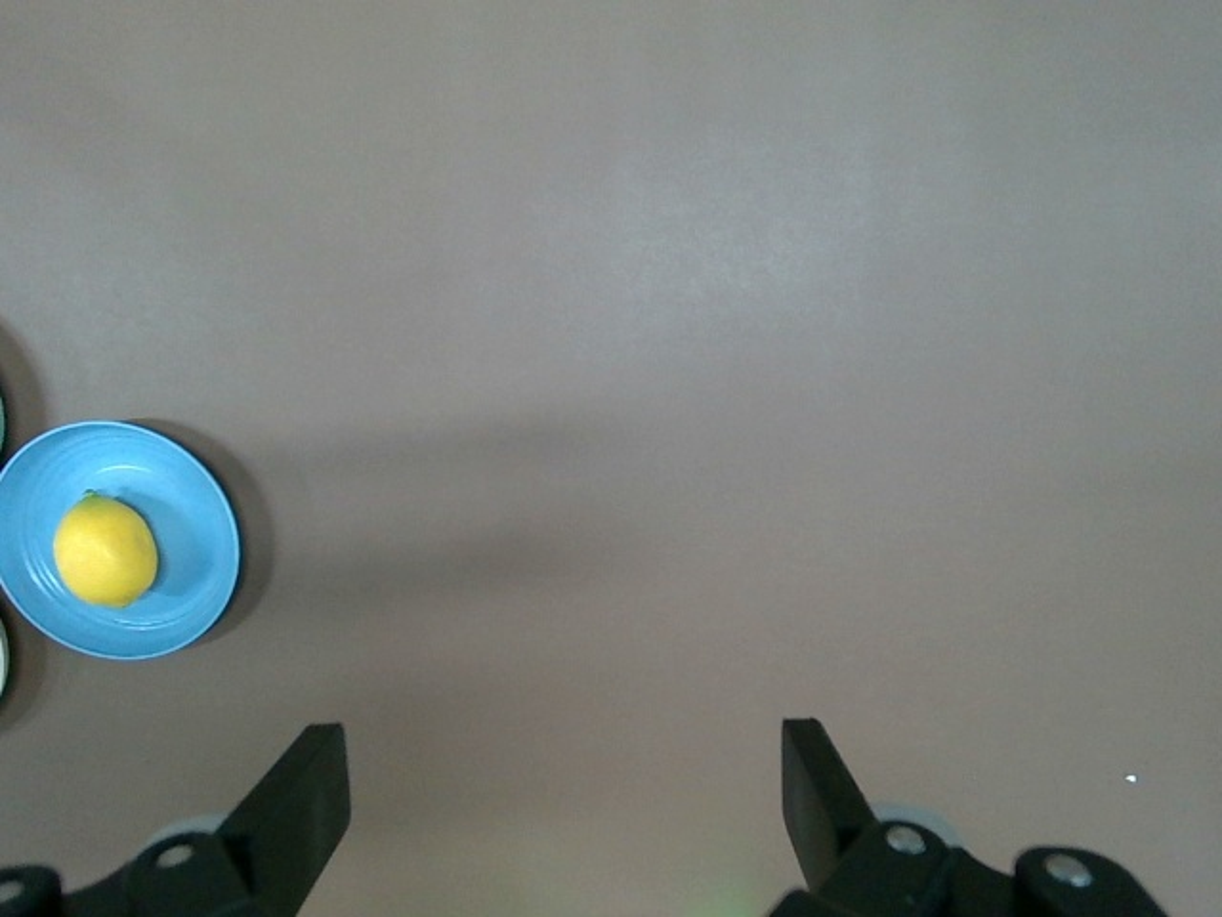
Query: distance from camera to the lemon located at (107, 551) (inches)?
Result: 21.7 in
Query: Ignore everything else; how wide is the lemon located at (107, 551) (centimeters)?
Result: 8.0 cm
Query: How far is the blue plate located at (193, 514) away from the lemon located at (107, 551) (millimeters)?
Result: 65 mm
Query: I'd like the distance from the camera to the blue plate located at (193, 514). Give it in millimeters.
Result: 595 mm
